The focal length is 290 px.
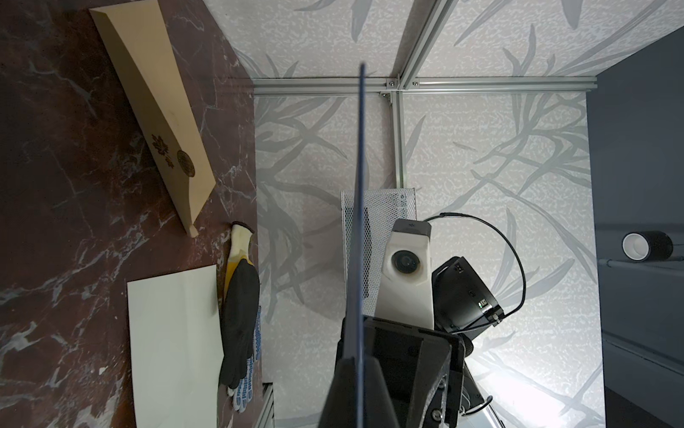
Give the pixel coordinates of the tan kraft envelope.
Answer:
(146,72)

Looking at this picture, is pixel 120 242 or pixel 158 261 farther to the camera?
pixel 158 261

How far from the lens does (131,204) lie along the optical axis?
0.274m

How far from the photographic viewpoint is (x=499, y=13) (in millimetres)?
533

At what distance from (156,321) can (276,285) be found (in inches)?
19.01

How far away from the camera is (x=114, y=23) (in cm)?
23.4

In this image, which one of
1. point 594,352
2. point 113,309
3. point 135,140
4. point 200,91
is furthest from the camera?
point 594,352

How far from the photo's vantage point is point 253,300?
0.508m

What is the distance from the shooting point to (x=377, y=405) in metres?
0.072

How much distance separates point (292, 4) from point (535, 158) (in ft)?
2.410

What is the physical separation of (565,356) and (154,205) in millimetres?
1031

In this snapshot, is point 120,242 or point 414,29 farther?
point 414,29

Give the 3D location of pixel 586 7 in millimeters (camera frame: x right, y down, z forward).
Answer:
(471, -372, 518)

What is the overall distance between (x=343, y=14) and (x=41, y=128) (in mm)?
496

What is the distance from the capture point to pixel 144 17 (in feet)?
0.980

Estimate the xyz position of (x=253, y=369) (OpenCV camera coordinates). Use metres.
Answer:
(-0.182, 0.305, 0.613)

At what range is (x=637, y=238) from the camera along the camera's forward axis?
1634 millimetres

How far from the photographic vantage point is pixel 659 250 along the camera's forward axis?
5.098 ft
